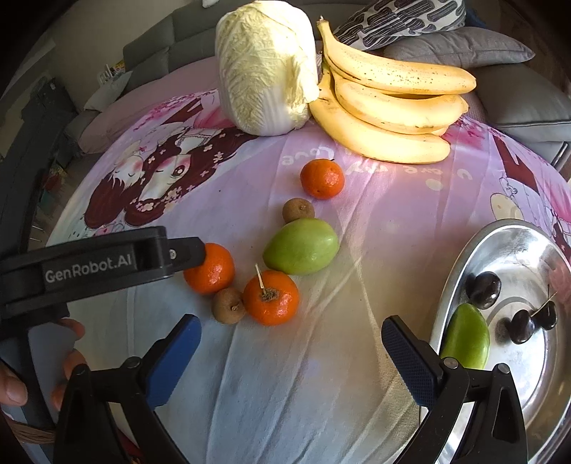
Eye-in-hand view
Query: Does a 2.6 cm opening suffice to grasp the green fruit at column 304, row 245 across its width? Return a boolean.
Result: False
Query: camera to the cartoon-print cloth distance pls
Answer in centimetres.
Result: Approx. 12.2 cm
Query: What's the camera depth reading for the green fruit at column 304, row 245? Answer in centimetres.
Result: Approx. 14.2 cm
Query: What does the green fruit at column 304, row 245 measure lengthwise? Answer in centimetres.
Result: Approx. 5.3 cm
